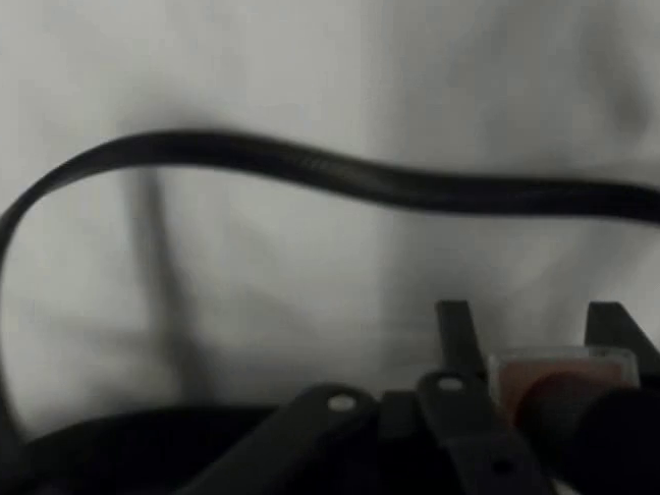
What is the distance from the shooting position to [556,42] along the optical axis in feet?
0.80

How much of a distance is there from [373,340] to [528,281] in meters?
0.06

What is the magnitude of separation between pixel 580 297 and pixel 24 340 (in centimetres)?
21.3

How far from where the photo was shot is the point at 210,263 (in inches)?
11.17

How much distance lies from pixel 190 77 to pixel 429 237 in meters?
0.10

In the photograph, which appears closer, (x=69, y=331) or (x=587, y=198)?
(x=587, y=198)

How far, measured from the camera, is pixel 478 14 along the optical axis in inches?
9.63

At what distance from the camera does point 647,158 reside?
0.25 meters

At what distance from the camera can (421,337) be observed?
28.4 cm

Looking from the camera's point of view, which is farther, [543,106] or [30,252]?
[30,252]

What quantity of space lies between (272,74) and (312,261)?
6.9 cm

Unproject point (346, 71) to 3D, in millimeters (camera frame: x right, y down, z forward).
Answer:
(6, -60, 255)

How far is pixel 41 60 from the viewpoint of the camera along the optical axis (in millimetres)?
267

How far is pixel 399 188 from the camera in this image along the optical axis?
266 mm

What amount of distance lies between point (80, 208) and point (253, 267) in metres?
0.07

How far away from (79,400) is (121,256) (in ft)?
0.21

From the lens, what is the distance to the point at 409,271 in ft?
0.91

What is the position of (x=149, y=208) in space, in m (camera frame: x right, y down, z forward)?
(-0.065, -0.014, 0.280)

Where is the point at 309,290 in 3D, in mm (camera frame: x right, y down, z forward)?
(-7, 16, 283)

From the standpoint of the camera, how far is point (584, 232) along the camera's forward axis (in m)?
0.26

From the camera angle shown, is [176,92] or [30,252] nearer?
[176,92]
